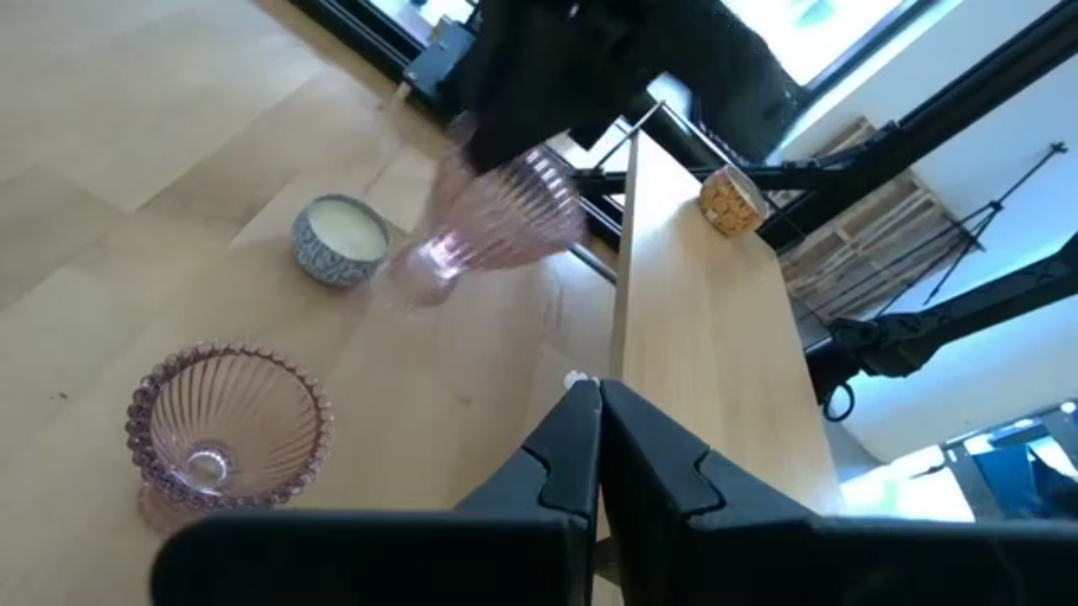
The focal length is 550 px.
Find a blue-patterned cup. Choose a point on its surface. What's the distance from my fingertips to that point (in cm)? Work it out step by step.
Where the fingertips would meet: at (594, 403), depth ≈ 11.0 cm
Blue-patterned cup: at (339, 228), depth ≈ 36.2 cm
Ahead = object depth − fingertip depth = 36.2 − 11.0 = 25.2 cm
Right of the fingertips ≈ -14.6 cm
Down from the fingertips ≈ -7.3 cm
Total distance = √(ahead² + right² + down²) = √(25.2² + (-14.6)² + (-7.3)²) = 30.0 cm
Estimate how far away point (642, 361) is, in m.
0.288
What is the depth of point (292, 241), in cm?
37.0
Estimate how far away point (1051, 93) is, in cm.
277.2
